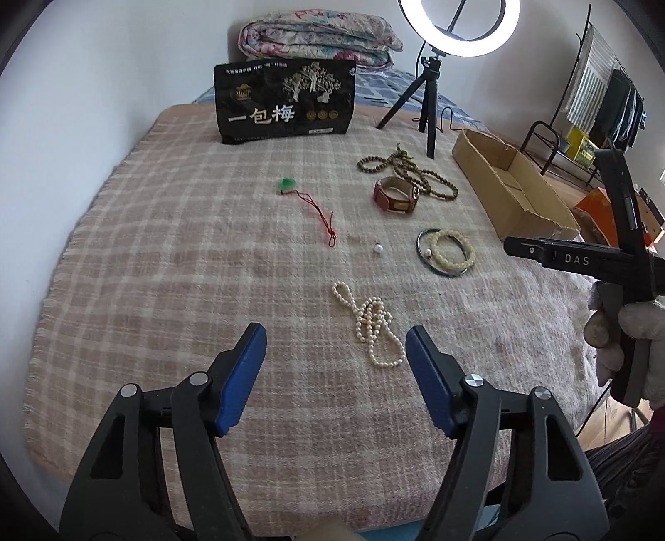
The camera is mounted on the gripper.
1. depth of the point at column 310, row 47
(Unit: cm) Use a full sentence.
The camera sees the point at column 310, row 47 at a depth of 84.8 cm.
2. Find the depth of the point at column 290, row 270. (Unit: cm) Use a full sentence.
The distance between the lens and the point at column 290, row 270 is 24.3 cm.
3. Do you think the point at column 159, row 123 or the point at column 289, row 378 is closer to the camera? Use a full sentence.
Weighing the point at column 159, row 123 against the point at column 289, row 378 for camera distance, the nearer is the point at column 289, row 378.
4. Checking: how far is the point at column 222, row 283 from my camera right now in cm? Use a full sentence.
Judging by eye, the point at column 222, row 283 is 22.4 cm from the camera.
